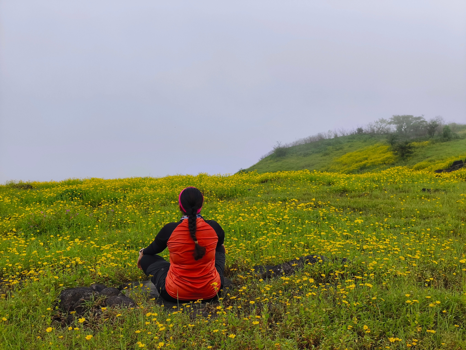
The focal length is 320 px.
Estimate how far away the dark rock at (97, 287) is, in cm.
403.5
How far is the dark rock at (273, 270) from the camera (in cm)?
454.7
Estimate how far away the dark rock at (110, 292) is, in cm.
388.5
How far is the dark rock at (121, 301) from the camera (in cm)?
360.7
